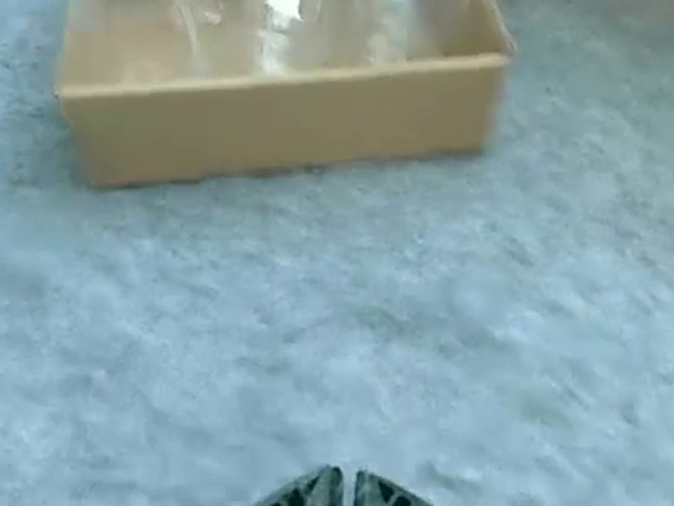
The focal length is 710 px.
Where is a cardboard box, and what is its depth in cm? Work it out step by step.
Position in the image: (284, 119)
Edges: (56, 77), (503, 77)
Apparent size = 503 − 56 = 447 px
Actual size ≈ 15.1 cm
Depth = focal length × actual size / apparent size = 710 × 15.1 / 447 = 24.0 cm
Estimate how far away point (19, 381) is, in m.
0.212
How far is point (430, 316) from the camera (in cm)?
23.2
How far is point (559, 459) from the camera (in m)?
0.203
